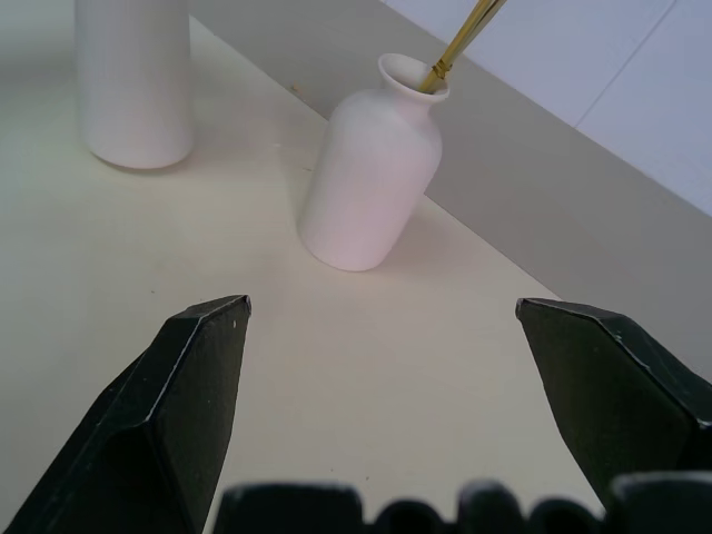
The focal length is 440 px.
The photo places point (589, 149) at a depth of 0.668 meters.
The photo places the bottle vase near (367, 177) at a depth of 0.272 meters.
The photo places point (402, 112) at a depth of 0.251 meters.
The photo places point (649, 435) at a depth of 0.064 meters.
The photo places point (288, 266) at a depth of 0.315 meters.
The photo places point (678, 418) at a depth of 0.059 meters.
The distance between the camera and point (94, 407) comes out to 0.060 meters.
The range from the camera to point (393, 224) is 0.307 meters.
